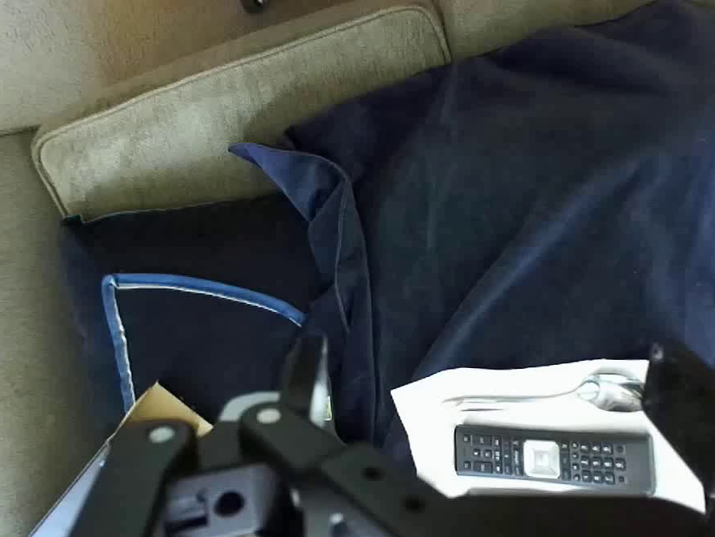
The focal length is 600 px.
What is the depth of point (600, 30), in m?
0.647
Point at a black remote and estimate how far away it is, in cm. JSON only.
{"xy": [578, 457], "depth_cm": 55.6}
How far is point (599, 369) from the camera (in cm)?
54.1
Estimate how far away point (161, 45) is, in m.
1.206
